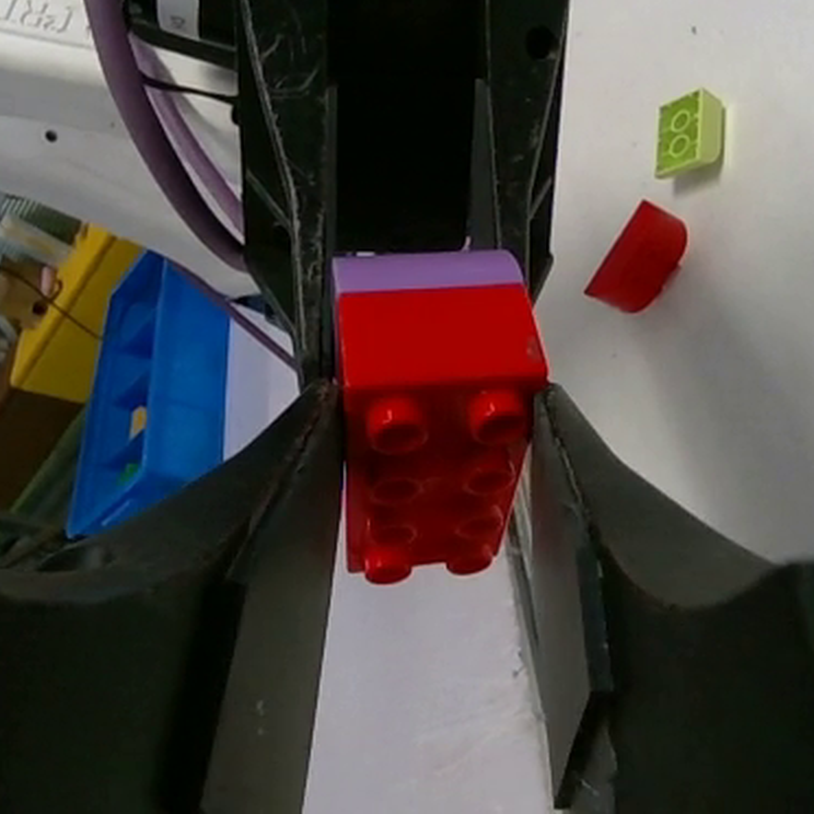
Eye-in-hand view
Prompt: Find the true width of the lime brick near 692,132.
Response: 4 centimetres wide.

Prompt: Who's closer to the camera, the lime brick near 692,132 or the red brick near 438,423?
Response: The nearer one is the red brick.

